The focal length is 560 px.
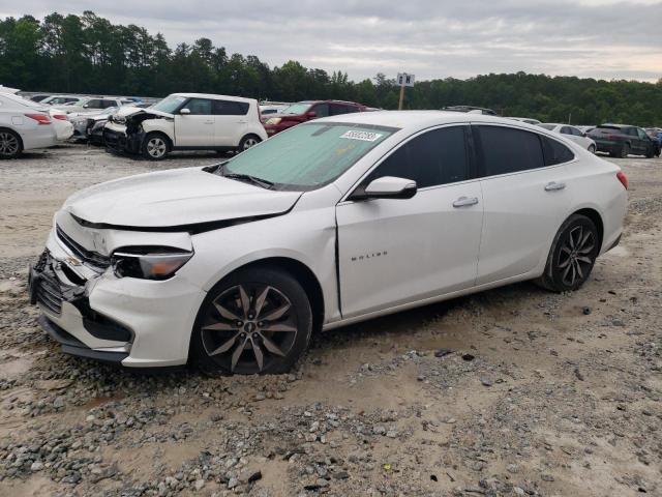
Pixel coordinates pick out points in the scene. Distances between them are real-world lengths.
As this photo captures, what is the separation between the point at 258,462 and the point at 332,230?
1431 millimetres

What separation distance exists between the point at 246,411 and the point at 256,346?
15.6 inches

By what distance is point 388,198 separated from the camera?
3.61m

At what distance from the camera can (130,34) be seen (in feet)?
244

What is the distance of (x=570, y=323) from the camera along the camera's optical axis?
4.66 metres

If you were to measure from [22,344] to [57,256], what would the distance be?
80cm

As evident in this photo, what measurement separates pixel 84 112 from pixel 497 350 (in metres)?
19.0

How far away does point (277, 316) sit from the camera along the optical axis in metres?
3.35

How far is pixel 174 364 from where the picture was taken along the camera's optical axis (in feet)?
10.2

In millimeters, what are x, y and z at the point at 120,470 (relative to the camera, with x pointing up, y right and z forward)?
(-1033, -980, 2611)

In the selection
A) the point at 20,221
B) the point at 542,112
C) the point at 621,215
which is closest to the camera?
the point at 621,215

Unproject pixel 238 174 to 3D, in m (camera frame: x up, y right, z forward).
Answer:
(0.55, -0.69, 4.16)

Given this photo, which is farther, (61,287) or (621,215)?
(621,215)

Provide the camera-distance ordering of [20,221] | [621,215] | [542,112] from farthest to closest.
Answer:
1. [542,112]
2. [20,221]
3. [621,215]

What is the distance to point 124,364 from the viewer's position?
118 inches

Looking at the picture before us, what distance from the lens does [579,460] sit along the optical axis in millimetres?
2840

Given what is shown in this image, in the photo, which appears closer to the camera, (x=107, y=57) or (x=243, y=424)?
(x=243, y=424)

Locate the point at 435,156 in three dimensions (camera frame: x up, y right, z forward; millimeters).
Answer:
(678, 777, 4152)

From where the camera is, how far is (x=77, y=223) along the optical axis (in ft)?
11.2

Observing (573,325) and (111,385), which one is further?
(573,325)

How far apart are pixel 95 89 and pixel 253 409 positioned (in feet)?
232

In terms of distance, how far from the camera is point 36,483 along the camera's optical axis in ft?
8.20

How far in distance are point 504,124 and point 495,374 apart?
2.13 m
